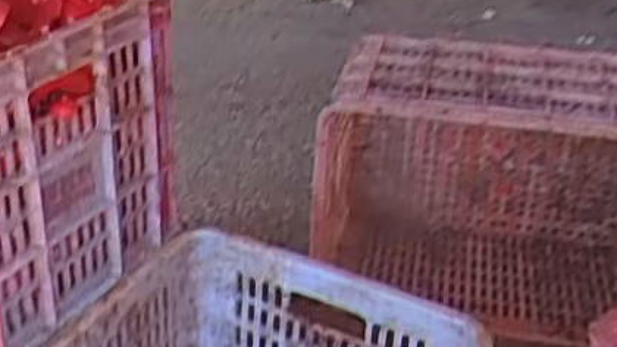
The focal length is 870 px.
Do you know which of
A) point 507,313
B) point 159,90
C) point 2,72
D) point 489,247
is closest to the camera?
point 2,72

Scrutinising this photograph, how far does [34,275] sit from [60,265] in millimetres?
42

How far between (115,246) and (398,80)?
20.55 inches

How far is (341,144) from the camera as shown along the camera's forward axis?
136.8 centimetres

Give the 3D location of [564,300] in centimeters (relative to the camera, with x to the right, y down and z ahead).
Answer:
(39.3, 19.5, 137.3)

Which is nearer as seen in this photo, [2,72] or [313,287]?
[2,72]

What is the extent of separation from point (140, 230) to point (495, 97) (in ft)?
1.809

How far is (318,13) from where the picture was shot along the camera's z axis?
2.631 m

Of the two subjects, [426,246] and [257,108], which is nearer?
[426,246]

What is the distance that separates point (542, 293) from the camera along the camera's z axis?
1382 mm

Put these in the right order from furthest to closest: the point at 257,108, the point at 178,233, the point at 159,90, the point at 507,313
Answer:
the point at 257,108 → the point at 507,313 → the point at 178,233 → the point at 159,90

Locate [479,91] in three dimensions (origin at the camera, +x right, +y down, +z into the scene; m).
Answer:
(0.236, -0.113, 1.225)

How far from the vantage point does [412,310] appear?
0.871 m

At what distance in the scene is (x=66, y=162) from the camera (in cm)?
78.2

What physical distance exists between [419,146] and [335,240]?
21.1 centimetres

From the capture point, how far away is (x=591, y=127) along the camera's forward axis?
114.6 cm

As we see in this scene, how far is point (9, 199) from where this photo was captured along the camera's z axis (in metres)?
0.722

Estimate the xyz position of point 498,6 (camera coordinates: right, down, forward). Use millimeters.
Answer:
(565, -497, 2645)

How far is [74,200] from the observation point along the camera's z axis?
0.811 metres

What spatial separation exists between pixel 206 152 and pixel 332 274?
3.191ft

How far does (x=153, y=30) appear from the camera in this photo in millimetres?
825

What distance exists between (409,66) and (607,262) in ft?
1.581

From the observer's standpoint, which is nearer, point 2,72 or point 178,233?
point 2,72
